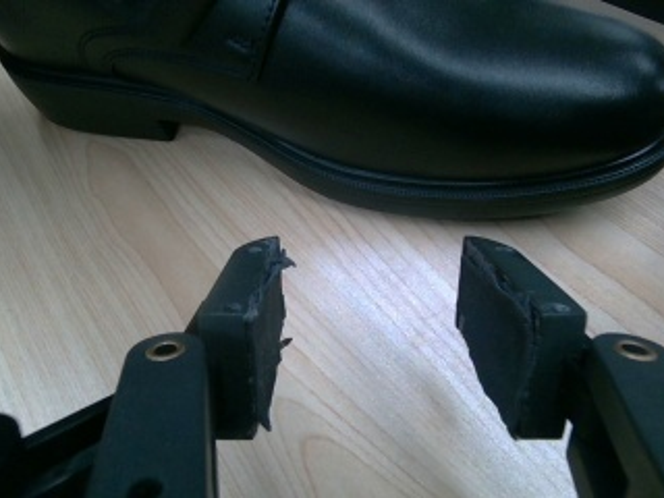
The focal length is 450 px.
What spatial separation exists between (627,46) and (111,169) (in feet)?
0.676

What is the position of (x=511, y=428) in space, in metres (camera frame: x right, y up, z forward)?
(0.032, -0.032, 0.080)

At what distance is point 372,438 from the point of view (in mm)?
138

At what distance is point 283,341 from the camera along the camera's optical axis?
0.154 metres

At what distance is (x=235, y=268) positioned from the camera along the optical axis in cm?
8.8

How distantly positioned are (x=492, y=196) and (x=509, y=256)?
0.218ft

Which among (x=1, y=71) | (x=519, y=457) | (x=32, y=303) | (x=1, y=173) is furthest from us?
(x=1, y=71)

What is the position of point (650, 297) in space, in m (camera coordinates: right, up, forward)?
(0.105, -0.016, 0.147)

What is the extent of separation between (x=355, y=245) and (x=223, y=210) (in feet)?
0.192

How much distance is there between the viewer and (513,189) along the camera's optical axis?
0.151 meters

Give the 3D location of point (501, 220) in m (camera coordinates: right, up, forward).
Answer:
(0.063, 0.010, 0.167)

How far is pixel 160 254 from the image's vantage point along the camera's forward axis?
18.2 centimetres

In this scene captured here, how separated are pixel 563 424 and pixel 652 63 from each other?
0.118 meters

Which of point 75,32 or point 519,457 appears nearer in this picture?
point 519,457

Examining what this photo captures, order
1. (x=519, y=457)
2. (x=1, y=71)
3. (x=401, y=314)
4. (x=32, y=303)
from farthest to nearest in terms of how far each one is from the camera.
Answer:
(x=1, y=71)
(x=32, y=303)
(x=401, y=314)
(x=519, y=457)

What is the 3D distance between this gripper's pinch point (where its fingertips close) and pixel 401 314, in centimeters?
4.8

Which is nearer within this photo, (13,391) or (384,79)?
(384,79)

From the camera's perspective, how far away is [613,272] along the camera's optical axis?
6.00 inches

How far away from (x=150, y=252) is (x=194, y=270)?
0.022 meters

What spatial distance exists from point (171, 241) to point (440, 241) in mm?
107

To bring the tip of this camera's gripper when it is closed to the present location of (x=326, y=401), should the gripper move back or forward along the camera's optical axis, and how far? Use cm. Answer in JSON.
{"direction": "forward", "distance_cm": 3.3}

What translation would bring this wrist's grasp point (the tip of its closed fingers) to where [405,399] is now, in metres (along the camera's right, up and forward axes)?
(0.014, -0.039, 0.030)

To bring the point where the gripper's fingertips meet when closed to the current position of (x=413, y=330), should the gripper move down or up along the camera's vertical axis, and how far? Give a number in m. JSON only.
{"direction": "down", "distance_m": 0.019}

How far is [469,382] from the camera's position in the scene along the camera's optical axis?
0.142 meters

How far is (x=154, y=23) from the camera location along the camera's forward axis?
0.158m

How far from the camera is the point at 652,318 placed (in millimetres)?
144
